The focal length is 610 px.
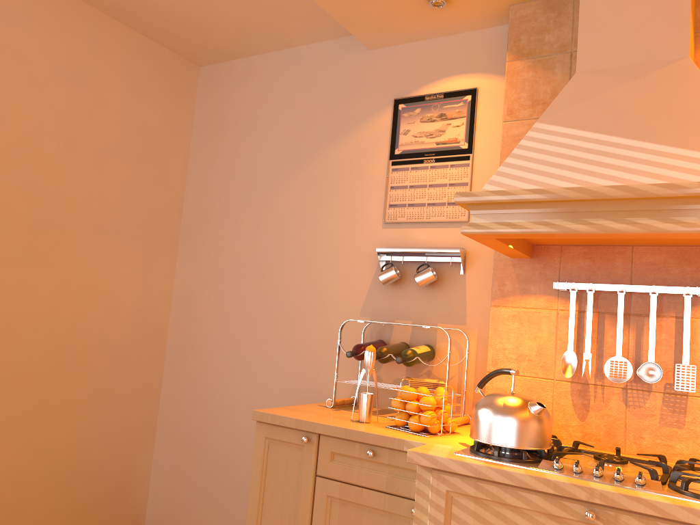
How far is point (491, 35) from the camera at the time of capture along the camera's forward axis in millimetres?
2689

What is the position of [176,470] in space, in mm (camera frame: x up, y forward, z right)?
(-1138, 3315, -948)

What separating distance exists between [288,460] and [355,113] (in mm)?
1686

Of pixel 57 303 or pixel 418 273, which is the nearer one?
pixel 418 273

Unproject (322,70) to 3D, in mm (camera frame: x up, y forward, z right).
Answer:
(1005, 3167, -145)

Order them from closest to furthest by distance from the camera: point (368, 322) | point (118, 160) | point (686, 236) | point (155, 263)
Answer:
point (686, 236)
point (368, 322)
point (118, 160)
point (155, 263)

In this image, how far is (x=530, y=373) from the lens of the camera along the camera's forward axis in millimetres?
2259

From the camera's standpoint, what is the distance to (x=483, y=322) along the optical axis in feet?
8.31

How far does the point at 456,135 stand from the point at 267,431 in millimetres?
1501

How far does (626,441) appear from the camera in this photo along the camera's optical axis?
2.06m

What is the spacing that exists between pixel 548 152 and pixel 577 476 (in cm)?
96

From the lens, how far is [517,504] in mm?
1640

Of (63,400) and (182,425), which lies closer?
(63,400)

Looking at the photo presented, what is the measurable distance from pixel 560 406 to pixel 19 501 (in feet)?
7.92

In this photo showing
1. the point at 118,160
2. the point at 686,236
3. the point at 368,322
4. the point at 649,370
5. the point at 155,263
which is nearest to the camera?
the point at 686,236

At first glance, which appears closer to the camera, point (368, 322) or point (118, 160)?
point (368, 322)

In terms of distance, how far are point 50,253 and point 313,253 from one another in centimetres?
125

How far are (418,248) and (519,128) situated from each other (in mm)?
650

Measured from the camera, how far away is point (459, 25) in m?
2.70

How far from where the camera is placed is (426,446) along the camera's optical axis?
1.89 metres

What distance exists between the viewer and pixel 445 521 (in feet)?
5.71

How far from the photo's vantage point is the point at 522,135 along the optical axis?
2.40 meters

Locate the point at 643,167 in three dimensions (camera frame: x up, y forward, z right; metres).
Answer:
(0.27, 1.72, 0.83)
